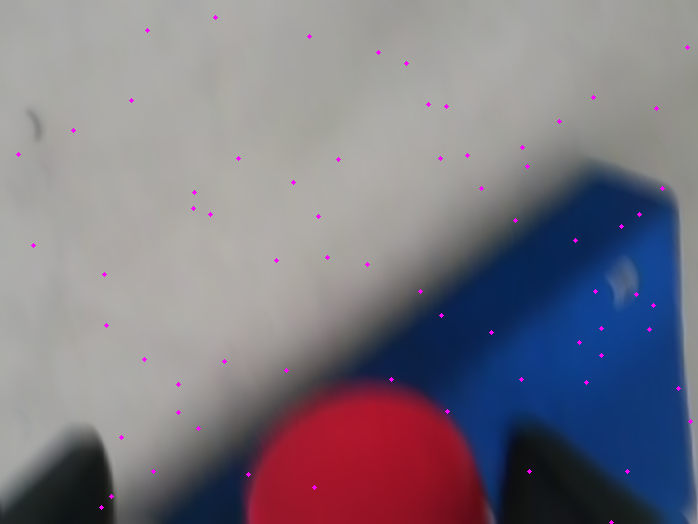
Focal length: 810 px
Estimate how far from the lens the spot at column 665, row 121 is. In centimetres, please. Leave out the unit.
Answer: 21.5
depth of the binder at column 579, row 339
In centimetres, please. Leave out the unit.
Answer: 18.9
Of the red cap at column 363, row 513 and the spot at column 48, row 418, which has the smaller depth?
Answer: red cap at column 363, row 513
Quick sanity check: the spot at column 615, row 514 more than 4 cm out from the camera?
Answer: Yep
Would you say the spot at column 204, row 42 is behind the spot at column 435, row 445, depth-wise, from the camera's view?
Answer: Yep
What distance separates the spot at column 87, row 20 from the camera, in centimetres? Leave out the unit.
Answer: 12.3
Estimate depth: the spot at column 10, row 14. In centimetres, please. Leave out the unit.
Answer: 11.6
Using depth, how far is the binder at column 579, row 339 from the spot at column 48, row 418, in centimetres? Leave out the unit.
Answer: 11.6
